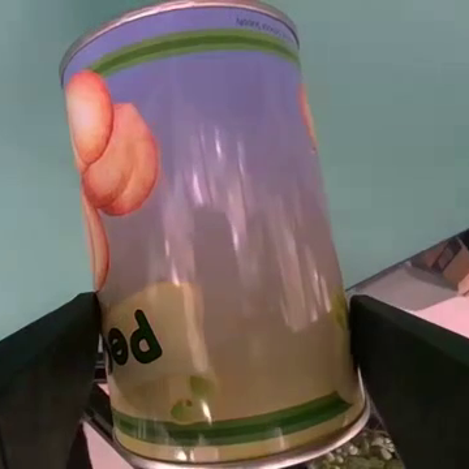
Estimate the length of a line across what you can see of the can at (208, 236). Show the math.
Physical size ≈ 5.5 cm
Endpoints: (91, 254), (327, 218)
Size in pixels = sqrt((327 - 91)^2 + (254 - 218)^2) = 239 px
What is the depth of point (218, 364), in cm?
8.3
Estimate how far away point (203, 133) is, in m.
0.086
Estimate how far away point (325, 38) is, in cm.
14.8
